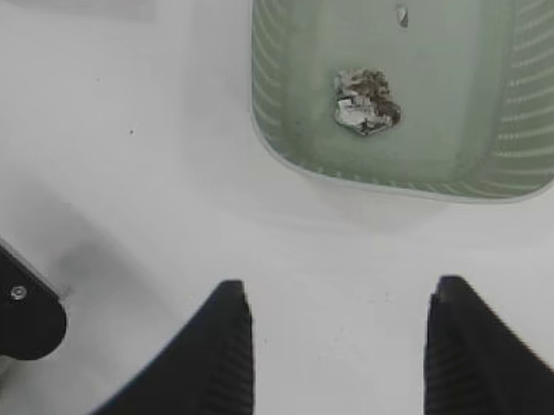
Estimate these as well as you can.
- Must the end effector translate rightward to align with the basket at (488,68)?
- Yes.
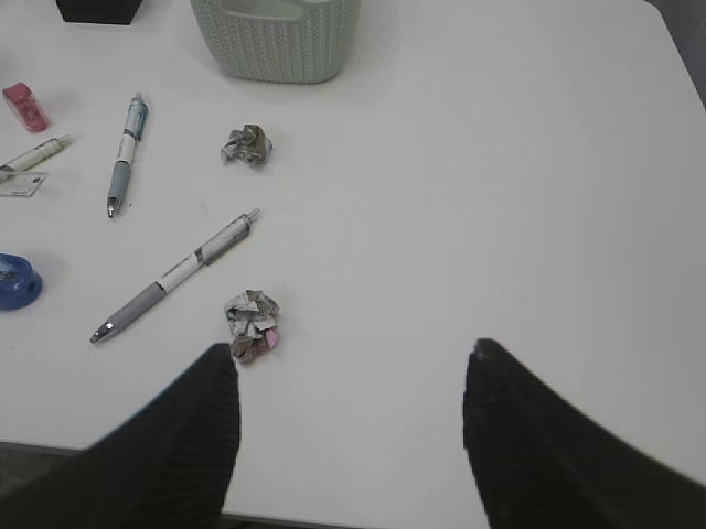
- Must the end effector translate rightward to align with the blue pencil sharpener?
- No.
